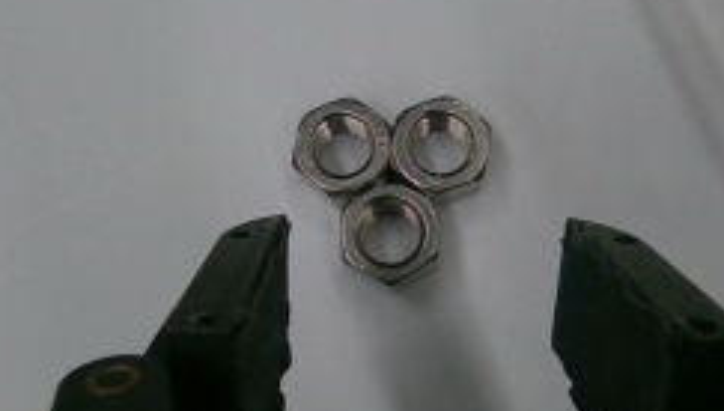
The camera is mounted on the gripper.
Looking through the camera, the point at (177, 355) is about 3 inches away.
Looking at the point at (546, 31) and the point at (227, 296), what sits nearer the lens is the point at (227, 296).
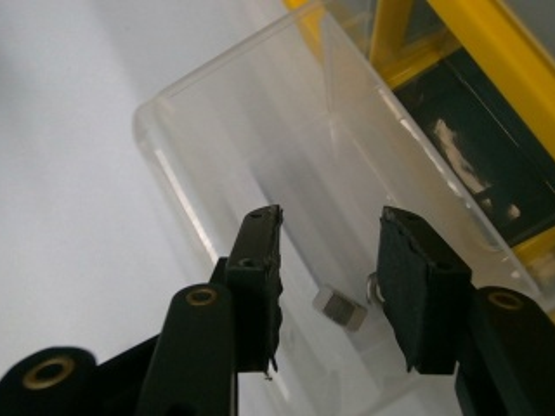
Looking through the camera, the point at (235, 84) is about 6 inches away.
Looking at the point at (415, 104) and the point at (28, 82), what sits nearer the lens is the point at (415, 104).
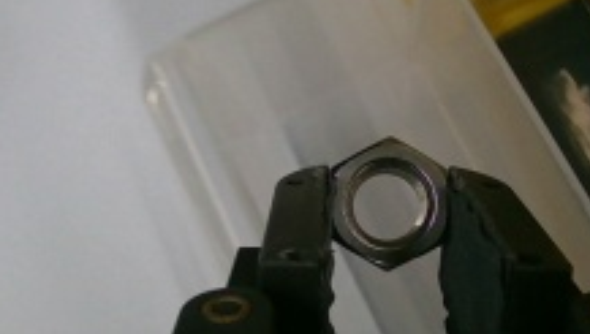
Looking through the camera, the point at (262, 191) is about 9 inches away.
Looking at the point at (542, 6) and the point at (12, 6), what sits nearer the lens is the point at (542, 6).
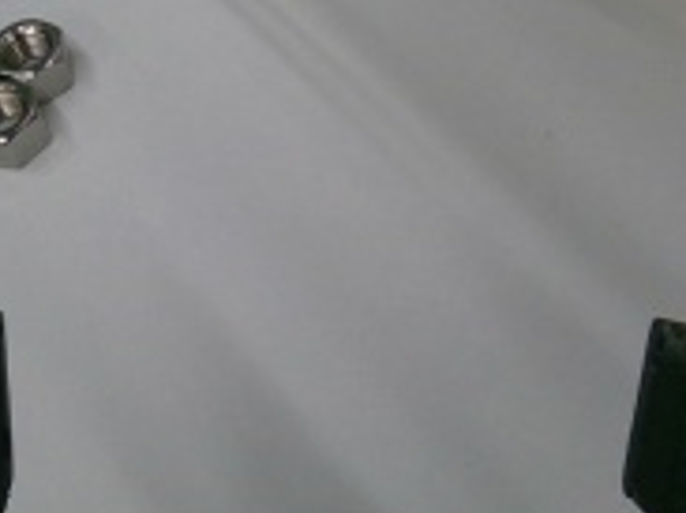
Looking through the camera, the point at (129, 241) is about 8 inches away.
Looking at the point at (534, 496) and the point at (50, 159), what sits nearer the lens is the point at (534, 496).
